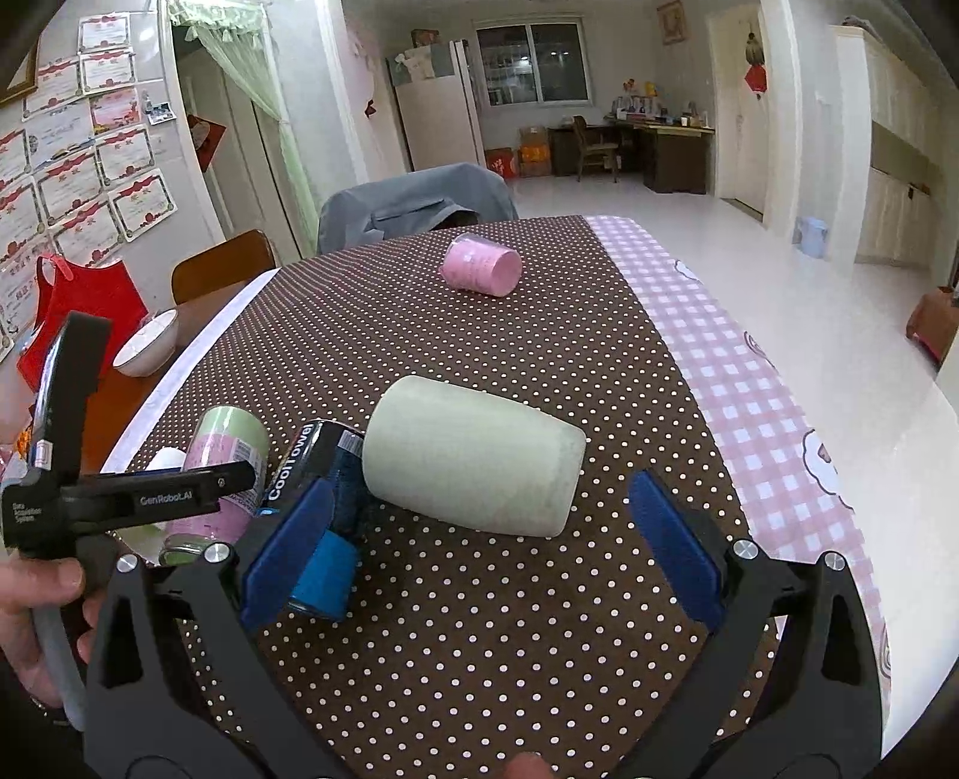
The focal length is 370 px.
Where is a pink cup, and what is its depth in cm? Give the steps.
Position in the image: (484, 266)
Endpoints: (446, 253), (517, 282)
Span in the image = √((517 − 446)² + (282 − 253)²) = 77 px
Physical span ≈ 8.5 cm
Depth = focal length × physical span / span in the image = 370 × 8.5 / 77 = 40.8 cm
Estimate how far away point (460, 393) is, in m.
0.192
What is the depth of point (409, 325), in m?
0.394
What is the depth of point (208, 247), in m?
1.162
